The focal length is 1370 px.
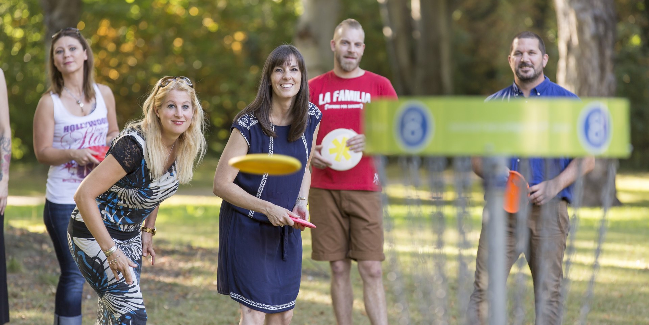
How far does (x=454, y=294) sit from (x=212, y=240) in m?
6.77

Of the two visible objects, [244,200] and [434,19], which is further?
[434,19]

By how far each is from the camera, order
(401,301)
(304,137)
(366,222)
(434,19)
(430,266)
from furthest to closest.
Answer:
(434,19) → (366,222) → (304,137) → (430,266) → (401,301)

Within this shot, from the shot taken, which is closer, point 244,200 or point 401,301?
point 401,301

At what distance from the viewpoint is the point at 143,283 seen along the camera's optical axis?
46.1 feet

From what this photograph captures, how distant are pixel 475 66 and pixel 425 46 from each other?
1259cm

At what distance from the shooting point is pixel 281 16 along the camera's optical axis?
57.6 m

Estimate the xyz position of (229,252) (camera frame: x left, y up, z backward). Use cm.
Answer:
(51, -48, -736)

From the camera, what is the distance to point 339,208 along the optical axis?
31.9 ft

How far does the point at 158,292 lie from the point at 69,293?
4402mm

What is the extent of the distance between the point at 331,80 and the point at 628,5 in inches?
1527

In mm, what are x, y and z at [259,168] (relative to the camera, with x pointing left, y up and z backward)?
(238, -22, -4988)

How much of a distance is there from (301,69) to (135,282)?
1.51 meters

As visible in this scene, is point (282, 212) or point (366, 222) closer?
point (282, 212)

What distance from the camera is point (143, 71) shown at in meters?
49.7

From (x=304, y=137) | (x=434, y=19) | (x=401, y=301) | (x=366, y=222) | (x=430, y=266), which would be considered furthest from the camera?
(x=434, y=19)

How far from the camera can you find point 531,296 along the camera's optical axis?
1293cm

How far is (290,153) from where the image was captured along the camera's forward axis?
7.56m

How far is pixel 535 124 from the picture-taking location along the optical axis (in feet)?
13.5

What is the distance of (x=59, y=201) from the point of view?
29.5 ft

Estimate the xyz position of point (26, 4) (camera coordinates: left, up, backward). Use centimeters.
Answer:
(972, 516, -4475)

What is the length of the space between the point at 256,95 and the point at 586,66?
58.9 ft

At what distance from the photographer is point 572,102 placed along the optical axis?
4.14 metres
